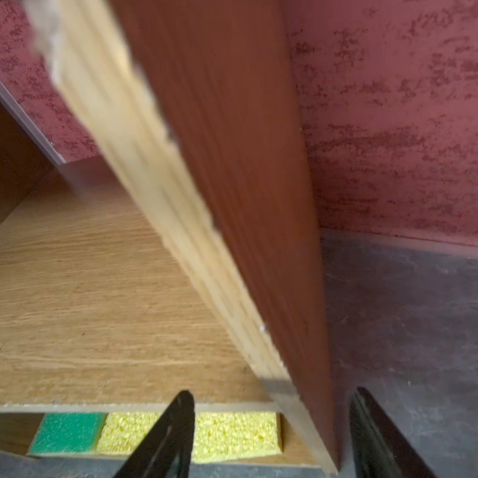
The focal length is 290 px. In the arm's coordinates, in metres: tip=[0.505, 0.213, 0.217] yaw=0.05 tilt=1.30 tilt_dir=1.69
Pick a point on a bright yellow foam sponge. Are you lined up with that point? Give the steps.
Bright yellow foam sponge: pixel (231, 435)
Where the gripper would land if lowered straight down: (263, 408)
Error right in the image ≈ -0.072 m
Error up in the image ≈ 0.041 m, after correcting for the viewing angle (in raw pixels, the point is below the landing spot)
Image right, in the arm's axes = (cos(yaw), sin(yaw)) = (cos(0.05), sin(0.05)) = (0.999, 0.050)
Image up, in the arm's axes = (-sin(yaw), cos(yaw)) = (-0.050, 0.999)
Move = error right × image right + error up × image up = -0.072 × (0.999, 0.050) + 0.041 × (-0.050, 0.999) = (-0.074, 0.037) m
Goal = tip + move = (0.505, 0.213) + (-0.074, 0.037) = (0.431, 0.250) m
Distance to move = √((-0.074)² + 0.037²) = 0.083 m
Lined up (within 0.02 m)? 0.083 ≥ 0.02, so no
